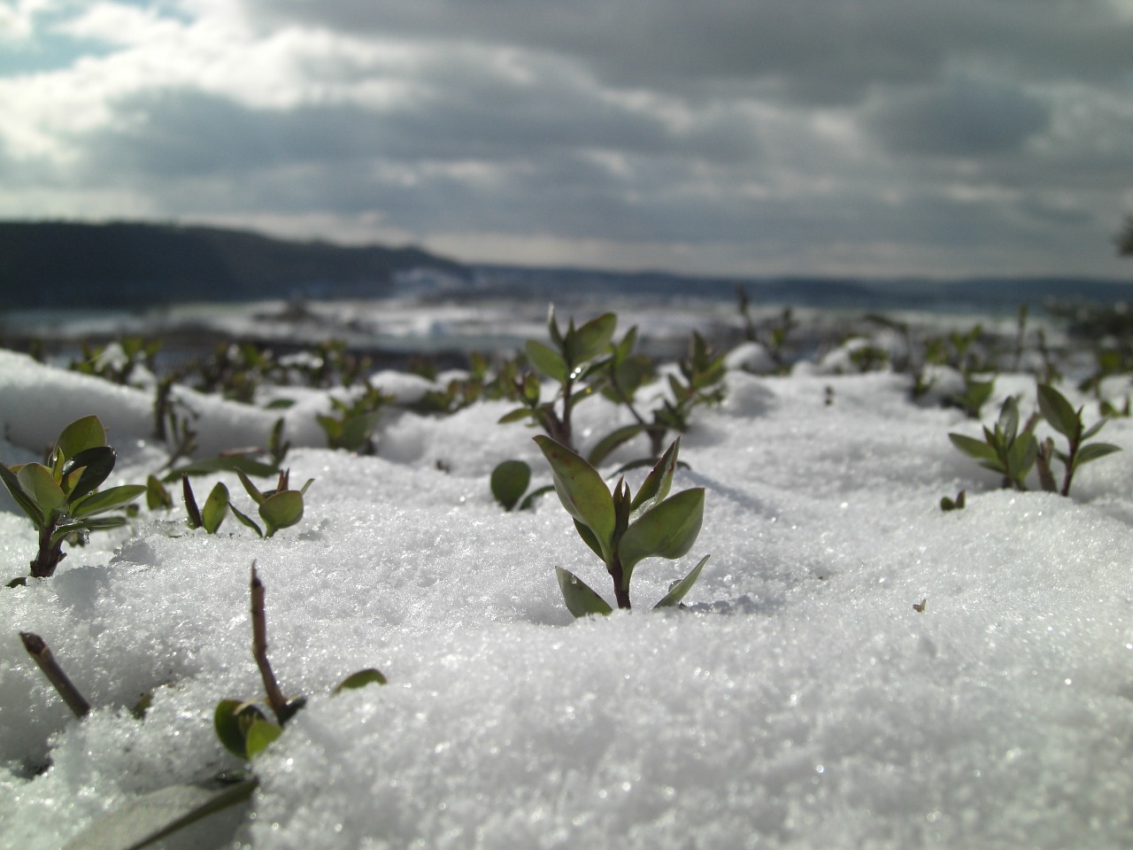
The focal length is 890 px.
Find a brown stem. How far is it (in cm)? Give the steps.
Pixel: (262, 648)
Endpoints: (251, 562), (280, 722)
Size in pixels = √((280 - 251)² + (722 - 562)²) = 163 px
Physical size ≈ 3.4 cm
Distance = focal length · physical size / size in pixels = 890 · 3.4 / 163 = 18.6 cm
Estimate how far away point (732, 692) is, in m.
0.188
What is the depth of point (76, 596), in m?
0.236
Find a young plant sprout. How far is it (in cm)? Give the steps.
Pixel: (247, 714)
Endpoints: (241, 757), (254, 562)
Size in pixels = √((254 - 241)² + (757 - 562)²) = 195 px
Physical size ≈ 4.2 cm
Distance = focal length · physical size / size in pixels = 890 · 4.2 / 195 = 19.2 cm
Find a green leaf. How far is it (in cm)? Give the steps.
Pixel: (581, 490)
Endpoints: (542, 434), (611, 553)
Size in pixels = √((611 - 542)² + (553 - 434)²) = 138 px
Physical size ≈ 3.4 cm
Distance = focal length · physical size / size in pixels = 890 · 3.4 / 138 = 21.9 cm
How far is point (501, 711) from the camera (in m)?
0.184
